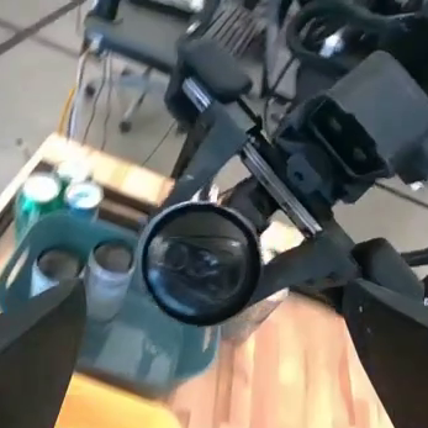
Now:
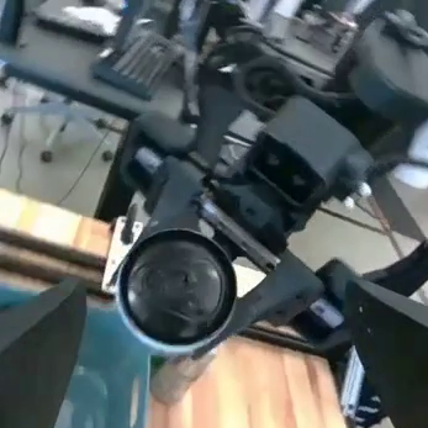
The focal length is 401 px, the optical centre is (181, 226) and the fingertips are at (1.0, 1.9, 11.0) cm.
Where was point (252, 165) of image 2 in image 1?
[310, 122]
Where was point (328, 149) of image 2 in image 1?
[402, 129]
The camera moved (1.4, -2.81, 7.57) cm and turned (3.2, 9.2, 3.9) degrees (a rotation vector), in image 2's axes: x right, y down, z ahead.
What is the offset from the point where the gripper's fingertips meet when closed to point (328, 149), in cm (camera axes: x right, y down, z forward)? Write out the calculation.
In image 1: (402, 129)
Lens distortion: too large to triangulate
Depth by eye ≈ 21.0 cm
Right of the camera = (x - centre x) × depth / focal length = (328 - 181) × 21.0 / 401 = 7.7 cm
Down from the camera = (y - centre y) × depth / focal length = (149 - 226) × 21.0 / 401 = -4.0 cm
From the fingertips = (right, down, depth) - fingertips = (7.7, -4.0, 21.0) - (1.0, 1.9, 11.0) = (6.7, -5.9, 10.0) cm
If I closed now, would that point be between the fingertips? no
